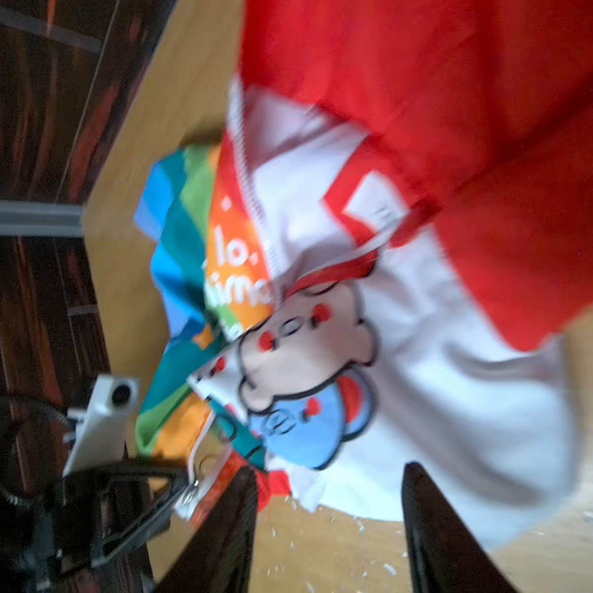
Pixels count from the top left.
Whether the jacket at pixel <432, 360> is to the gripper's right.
yes

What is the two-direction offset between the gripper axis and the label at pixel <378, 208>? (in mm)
35 millimetres to the right / 40 millimetres up

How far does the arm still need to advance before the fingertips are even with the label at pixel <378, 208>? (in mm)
140 millimetres

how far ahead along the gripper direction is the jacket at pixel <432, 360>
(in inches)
2.9 inches

